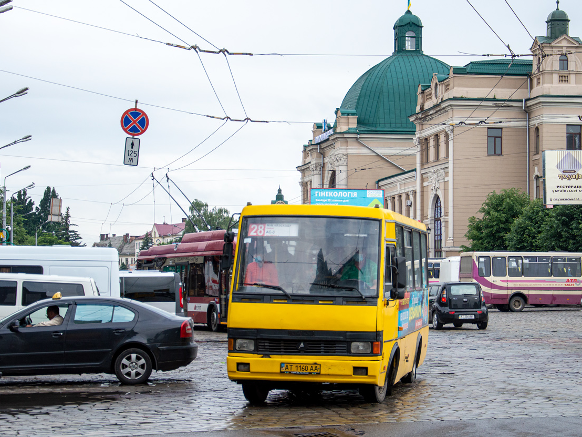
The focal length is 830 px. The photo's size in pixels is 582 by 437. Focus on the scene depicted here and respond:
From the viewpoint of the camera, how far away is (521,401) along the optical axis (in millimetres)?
10992

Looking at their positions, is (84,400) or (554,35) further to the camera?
(554,35)

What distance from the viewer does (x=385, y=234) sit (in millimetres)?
10576

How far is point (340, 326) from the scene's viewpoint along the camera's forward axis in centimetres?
991

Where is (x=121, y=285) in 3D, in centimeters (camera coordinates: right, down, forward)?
(-501, 197, 2461)

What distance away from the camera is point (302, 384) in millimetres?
10397

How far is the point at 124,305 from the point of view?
13278 millimetres

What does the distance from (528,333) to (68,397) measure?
17424mm

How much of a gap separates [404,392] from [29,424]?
17.5 ft

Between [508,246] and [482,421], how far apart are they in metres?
42.4

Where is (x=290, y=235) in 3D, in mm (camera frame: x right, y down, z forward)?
(-10, 211, 10470)

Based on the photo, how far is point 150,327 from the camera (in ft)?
43.1

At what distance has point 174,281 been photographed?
82.4 feet

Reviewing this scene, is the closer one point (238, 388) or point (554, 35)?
point (238, 388)

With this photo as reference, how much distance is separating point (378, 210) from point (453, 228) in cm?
5225

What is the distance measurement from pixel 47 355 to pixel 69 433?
419 centimetres

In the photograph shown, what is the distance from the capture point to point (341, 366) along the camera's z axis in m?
9.86

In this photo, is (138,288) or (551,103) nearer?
(138,288)

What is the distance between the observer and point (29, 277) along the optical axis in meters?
15.9

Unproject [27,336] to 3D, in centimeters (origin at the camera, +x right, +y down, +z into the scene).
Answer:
(-401, 180, 1274)

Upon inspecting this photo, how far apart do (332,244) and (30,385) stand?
5.87 meters

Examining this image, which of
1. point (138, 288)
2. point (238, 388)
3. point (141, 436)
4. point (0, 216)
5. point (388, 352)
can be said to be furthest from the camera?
point (0, 216)

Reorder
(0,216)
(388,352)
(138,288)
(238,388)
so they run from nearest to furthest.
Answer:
(388,352) < (238,388) < (138,288) < (0,216)
